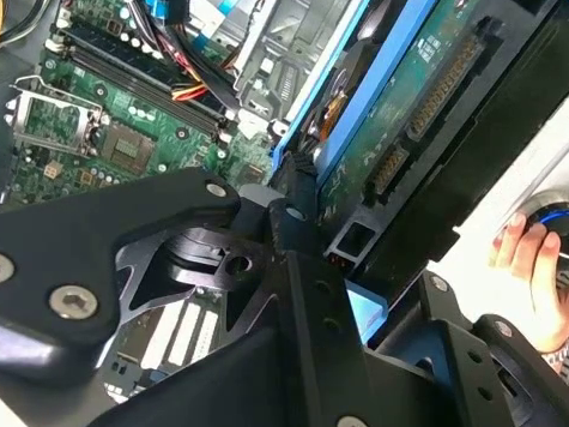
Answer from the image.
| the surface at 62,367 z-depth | 6.3 cm |
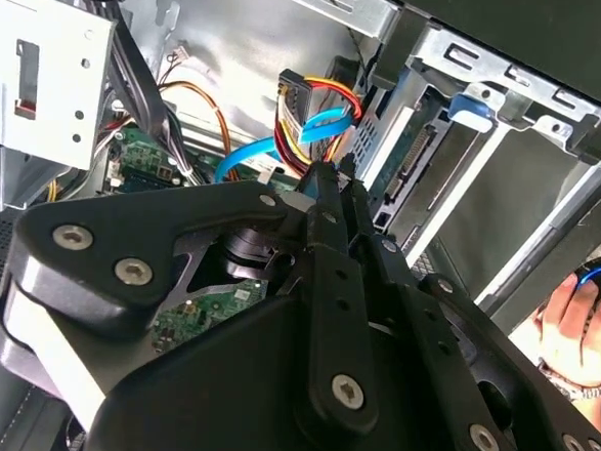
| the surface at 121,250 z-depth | 7.4 cm |
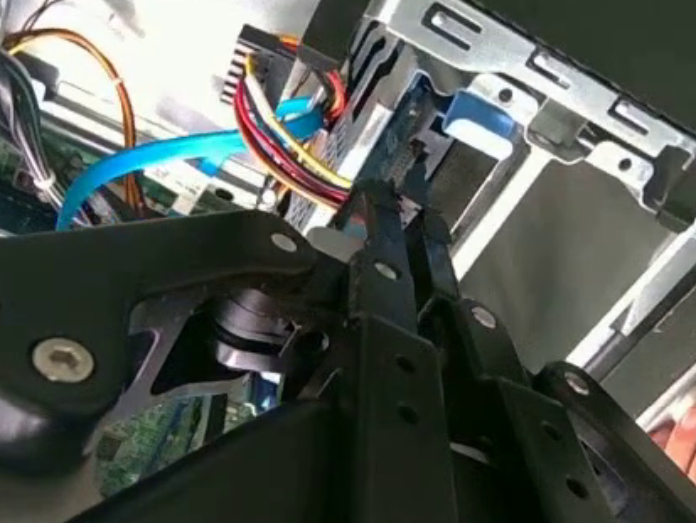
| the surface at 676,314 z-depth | 16.8 cm |
